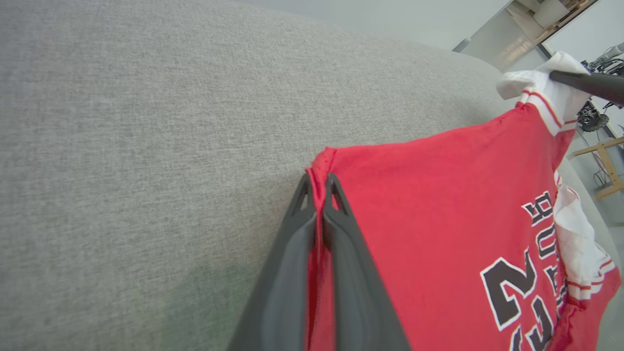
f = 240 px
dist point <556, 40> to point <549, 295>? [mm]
Roughly 4168 mm in a straight line.

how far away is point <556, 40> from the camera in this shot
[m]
About 2.748 m from the camera.

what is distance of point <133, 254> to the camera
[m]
Around 0.099 m.

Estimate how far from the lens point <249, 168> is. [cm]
The depth is 13.8 cm.

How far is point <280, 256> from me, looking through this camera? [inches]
2.6 in, roughly.

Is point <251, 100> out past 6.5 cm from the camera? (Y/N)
Y.

